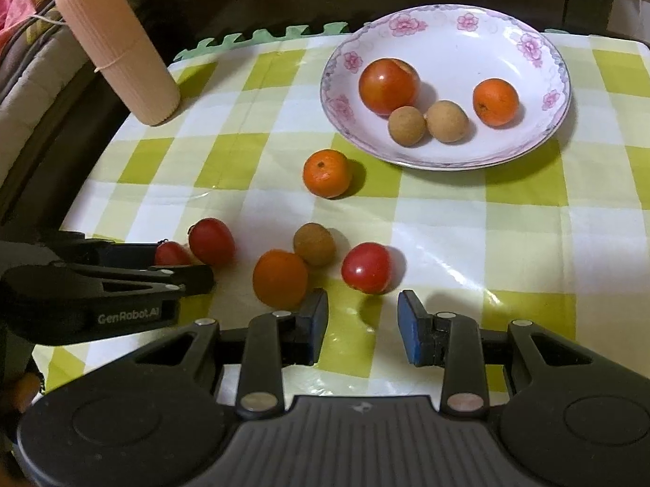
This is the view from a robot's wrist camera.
Which way, up or down in the image, would the orange at (328, 175) have to slide to end up at the pink ribbed cylinder?
A. up
B. down
A
Which direction on screen, down or up, brings the small red tomato at (367, 267) to the pink ribbed cylinder?
A. up
B. down
A
Based on the photo, is the small red tomato at (367, 267) too wide to grip with fingers that open to 0.016 m?
A. No
B. Yes
B
